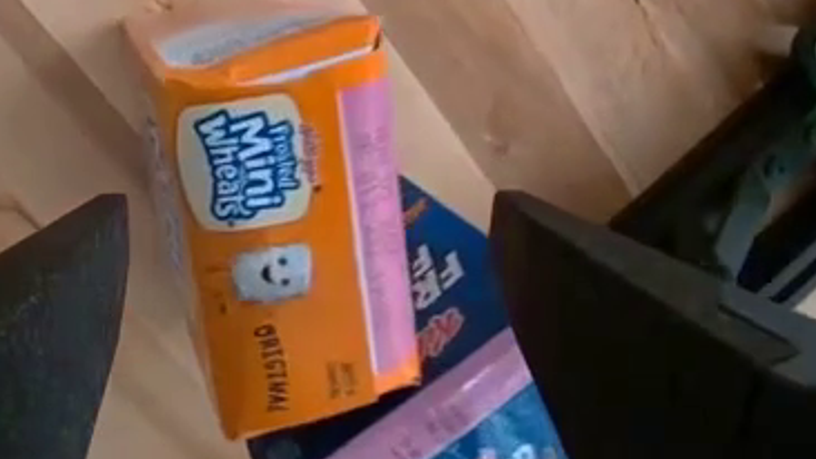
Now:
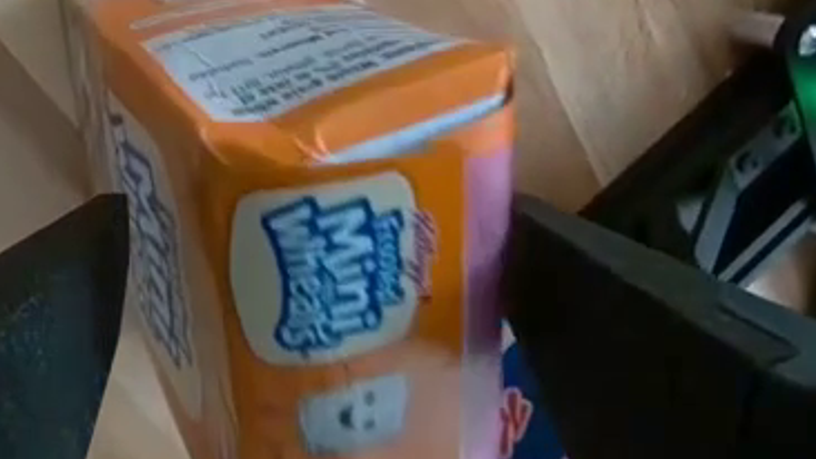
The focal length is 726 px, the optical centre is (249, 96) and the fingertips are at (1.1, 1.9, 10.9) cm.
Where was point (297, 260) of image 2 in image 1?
[219, 154]
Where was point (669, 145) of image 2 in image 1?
[696, 153]
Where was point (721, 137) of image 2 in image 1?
[743, 142]
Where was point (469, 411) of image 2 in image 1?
[370, 284]
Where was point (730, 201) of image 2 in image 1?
[758, 205]
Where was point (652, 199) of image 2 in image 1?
[677, 204]
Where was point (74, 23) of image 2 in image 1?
[128, 47]
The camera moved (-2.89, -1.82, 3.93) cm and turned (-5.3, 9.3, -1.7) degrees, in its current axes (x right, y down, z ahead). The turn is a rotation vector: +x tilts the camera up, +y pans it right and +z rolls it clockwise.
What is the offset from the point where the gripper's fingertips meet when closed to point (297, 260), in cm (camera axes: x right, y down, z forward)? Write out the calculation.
Match in image 1: (219, 154)
Lens distortion: small
Corrected for the turn = (219, 154) rotated by (5.3, -9.3, 1.7) degrees = (99, 84)
Disparity in x = 99 - 297 = -198 px
Pixels from centre = 99 - 249 = -150 px
Depth = (focal length * move right - pixels from centre * move ahead) / disparity = (726 * (-2.89) - (-150) * 3.93) / (-198) = (-2098.14 - (-589.5)) / (-198) = -1508.64 / (-198) = 7.6 cm
Right of the camera = (x - centre x) * depth / focal length = (297 - 249) * 7.6 / 726 = 0.5 cm
Down from the camera = (y - centre y) * depth / focal length = (260 - 96) * 7.6 / 726 = 1.7 cm
Offset = (right, down, depth) - fingertips = (0.5, 1.7, 7.6) - (1.1, 1.9, 10.9) = (-0.6, -0.2, -3.3) cm
Would closing now pinch that exact spot? maybe
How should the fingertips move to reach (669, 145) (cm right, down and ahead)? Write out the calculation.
Match in image 1: (696, 153)
Lens distortion: small
Corrected for the turn = (696, 153) rotated by (5.3, -9.3, 1.7) degrees = (545, 94)
Disparity in x = 545 - 669 = -124 px
Pixels from centre = 545 - 249 = 296 px
Depth = (focal length * move right - pixels from centre * move ahead) / disparity = (726 * (-2.89) - 296 * 3.93) / (-124) = (-2098.14 - 1163.28) / (-124) = -3261.42 / (-124) = 26.3 cm
Right of the camera ~ 15.4 cm
Down from the camera ~ 1.8 cm
Offset = (right, down, depth) - fingertips = (15.4, 1.8, 26.3) - (1.1, 1.9, 10.9) = (14.3, -0.1, 15.4) cm
Would closing now pinch that exact spot? no
